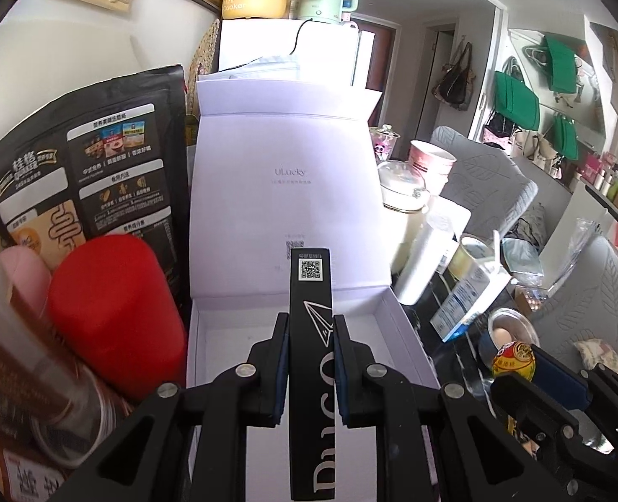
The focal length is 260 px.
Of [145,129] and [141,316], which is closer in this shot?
[141,316]

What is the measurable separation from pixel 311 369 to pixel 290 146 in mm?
261

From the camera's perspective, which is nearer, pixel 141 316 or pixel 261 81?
pixel 141 316

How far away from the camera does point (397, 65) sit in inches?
103.13

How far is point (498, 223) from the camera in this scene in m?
0.471

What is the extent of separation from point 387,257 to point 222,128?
253 millimetres

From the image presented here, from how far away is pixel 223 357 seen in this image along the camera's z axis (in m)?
0.252

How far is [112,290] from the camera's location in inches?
5.01

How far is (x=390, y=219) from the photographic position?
0.314m

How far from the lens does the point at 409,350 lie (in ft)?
0.811

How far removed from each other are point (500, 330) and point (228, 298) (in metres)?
0.359

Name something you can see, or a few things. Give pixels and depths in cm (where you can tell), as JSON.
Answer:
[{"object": "clear jar", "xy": [28, 348]}, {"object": "open white box", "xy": [401, 319], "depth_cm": 26.5}, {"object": "black food pouch", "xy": [87, 172]}, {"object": "red cylinder", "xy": [116, 311], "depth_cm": 12.2}, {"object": "long black carton", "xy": [311, 348], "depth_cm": 10.0}]

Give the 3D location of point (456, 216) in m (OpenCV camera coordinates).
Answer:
(0.241, -0.057, 0.370)

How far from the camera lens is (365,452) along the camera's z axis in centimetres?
18.8

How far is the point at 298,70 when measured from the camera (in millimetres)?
375

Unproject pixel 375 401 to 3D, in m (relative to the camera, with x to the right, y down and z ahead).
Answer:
(0.021, 0.047, 0.068)

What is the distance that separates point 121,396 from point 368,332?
0.278 meters

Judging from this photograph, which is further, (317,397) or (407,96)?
(407,96)
